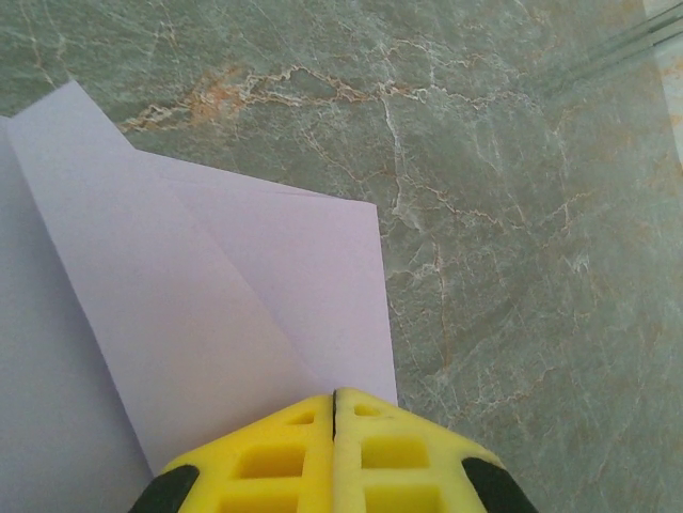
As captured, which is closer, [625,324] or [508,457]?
[508,457]

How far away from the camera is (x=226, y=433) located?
8.5 centimetres

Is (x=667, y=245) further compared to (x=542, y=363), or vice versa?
(x=667, y=245)

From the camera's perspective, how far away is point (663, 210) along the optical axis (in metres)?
0.38

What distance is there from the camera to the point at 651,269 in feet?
1.03

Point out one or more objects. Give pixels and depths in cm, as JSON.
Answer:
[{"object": "grey marbled counter", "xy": [512, 214], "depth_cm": 18.3}]

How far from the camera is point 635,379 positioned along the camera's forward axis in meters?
0.25

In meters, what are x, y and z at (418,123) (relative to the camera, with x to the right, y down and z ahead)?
(0.030, -0.048, 0.150)

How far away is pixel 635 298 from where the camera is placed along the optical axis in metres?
0.27

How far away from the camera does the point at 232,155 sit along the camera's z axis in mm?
98

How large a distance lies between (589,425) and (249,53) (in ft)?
0.69

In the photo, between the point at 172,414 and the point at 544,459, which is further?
the point at 544,459

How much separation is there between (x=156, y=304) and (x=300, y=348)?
0.04 m

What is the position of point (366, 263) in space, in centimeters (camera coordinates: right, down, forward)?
(0.9, 0.2, 11.9)

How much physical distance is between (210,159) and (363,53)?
0.07 m

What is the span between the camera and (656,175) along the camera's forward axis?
38.4cm

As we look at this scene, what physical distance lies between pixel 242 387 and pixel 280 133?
6.3 centimetres

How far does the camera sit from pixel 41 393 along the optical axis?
0.220 ft
